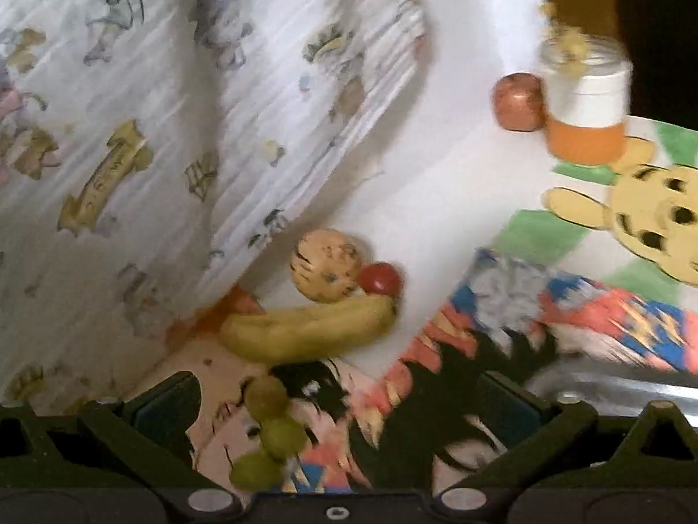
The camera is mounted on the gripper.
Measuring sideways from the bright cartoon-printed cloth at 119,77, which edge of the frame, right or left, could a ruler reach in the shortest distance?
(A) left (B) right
A
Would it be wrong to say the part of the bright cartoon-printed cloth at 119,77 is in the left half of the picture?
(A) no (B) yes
A
